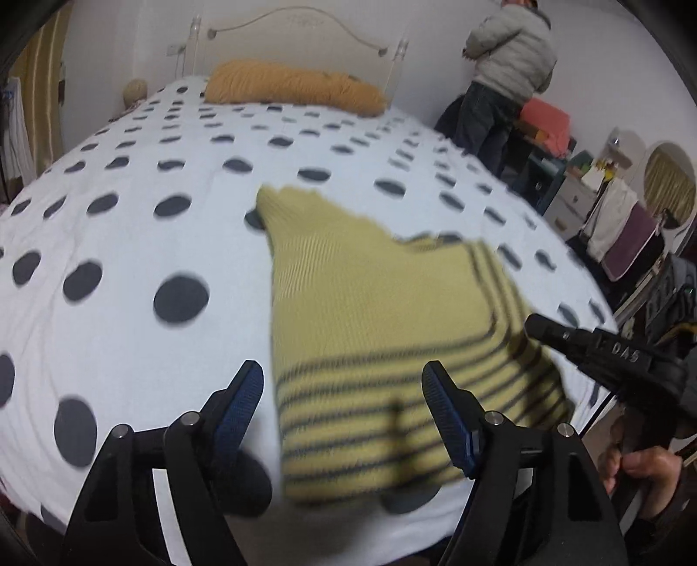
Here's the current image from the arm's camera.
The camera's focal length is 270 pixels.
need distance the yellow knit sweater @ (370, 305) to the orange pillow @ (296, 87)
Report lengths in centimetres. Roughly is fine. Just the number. 117
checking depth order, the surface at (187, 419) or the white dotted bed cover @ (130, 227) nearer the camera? surface at (187, 419)
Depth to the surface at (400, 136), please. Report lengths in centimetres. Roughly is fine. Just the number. 88
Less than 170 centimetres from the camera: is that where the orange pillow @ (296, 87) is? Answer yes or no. yes
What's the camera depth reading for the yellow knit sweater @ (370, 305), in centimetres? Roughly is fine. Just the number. 19
